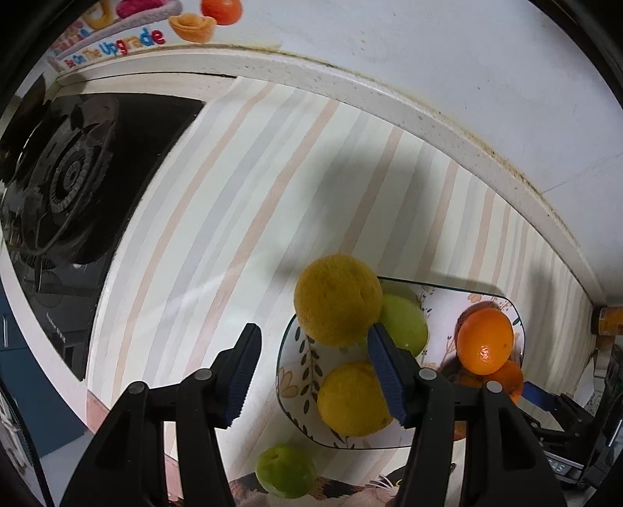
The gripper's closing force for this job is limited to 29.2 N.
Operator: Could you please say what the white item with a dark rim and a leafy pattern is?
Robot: A decorated plate
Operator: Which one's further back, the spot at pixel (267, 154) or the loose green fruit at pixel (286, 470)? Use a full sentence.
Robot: When the spot at pixel (267, 154) and the loose green fruit at pixel (286, 470) are compared by camera distance, the farther is the spot at pixel (267, 154).
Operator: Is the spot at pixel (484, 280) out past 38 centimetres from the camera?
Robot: No.
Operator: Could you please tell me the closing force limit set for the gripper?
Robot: The gripper's closing force is limited to 29.2 N.
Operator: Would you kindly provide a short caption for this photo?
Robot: Robot gripper above a kitchen counter with fruit
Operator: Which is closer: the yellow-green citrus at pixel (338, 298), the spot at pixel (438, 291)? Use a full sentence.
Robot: Out of the yellow-green citrus at pixel (338, 298) and the spot at pixel (438, 291), closest to the camera is the yellow-green citrus at pixel (338, 298).
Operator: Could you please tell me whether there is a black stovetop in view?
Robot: Yes, a glossy black stovetop is visible at the left.
